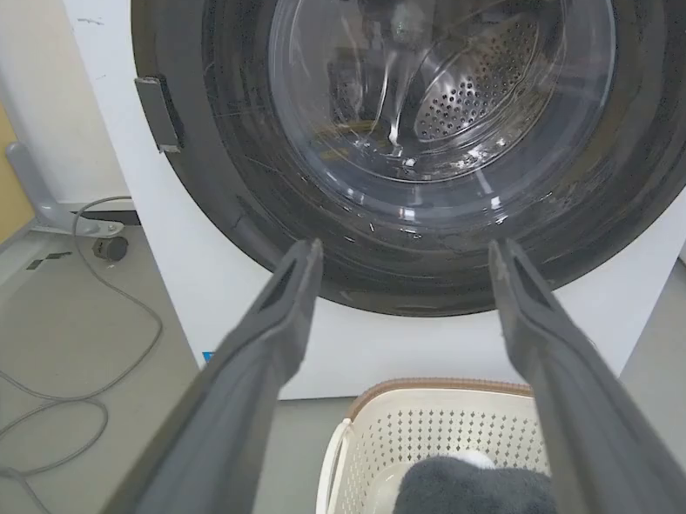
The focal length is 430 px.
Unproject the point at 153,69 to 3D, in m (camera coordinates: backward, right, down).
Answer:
(-0.348, -0.148, -0.148)

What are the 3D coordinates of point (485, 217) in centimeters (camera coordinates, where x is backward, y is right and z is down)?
(-44.5, 15.2, -4.2)

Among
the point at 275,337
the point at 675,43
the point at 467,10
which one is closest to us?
the point at 275,337

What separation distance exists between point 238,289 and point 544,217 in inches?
13.80

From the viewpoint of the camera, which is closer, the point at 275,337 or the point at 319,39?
the point at 275,337

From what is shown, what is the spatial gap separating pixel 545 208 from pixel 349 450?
33.0 centimetres

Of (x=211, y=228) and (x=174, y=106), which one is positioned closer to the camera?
(x=174, y=106)

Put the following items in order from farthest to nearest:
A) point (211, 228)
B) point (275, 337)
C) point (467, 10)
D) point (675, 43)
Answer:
point (211, 228) > point (467, 10) > point (675, 43) > point (275, 337)

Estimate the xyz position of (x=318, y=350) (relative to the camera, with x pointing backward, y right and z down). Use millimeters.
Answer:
(-579, -32, 121)

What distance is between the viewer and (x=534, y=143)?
0.428m

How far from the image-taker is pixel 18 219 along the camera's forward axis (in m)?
1.000

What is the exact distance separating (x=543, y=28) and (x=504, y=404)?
0.419 m

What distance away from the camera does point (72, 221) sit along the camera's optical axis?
1057 millimetres

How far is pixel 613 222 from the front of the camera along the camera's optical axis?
38.6 centimetres

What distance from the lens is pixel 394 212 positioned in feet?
1.519

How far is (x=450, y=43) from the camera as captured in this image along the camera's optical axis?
15.28 inches

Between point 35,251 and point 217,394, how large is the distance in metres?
1.205

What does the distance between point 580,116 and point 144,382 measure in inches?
29.25

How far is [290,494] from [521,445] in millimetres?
297

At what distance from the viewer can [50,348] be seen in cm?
83.8

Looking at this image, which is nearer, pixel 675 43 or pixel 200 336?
pixel 675 43

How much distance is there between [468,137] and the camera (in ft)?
1.455

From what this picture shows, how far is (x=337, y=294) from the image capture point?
0.471 metres
